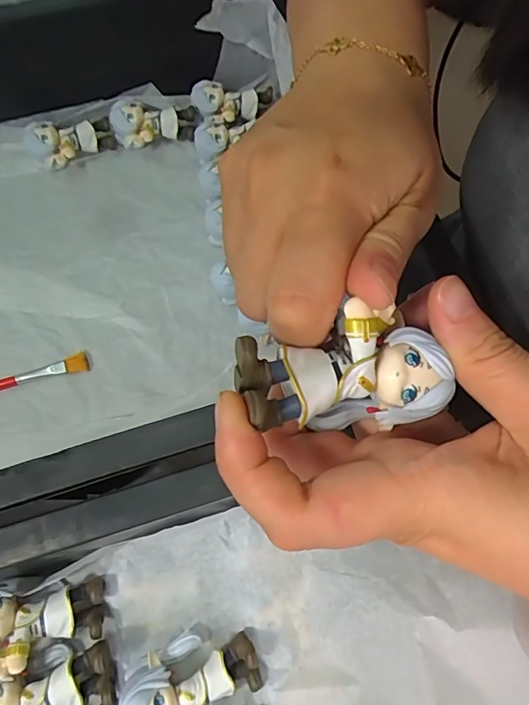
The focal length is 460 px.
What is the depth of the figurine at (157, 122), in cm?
35.6
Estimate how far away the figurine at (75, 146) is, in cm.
35.2
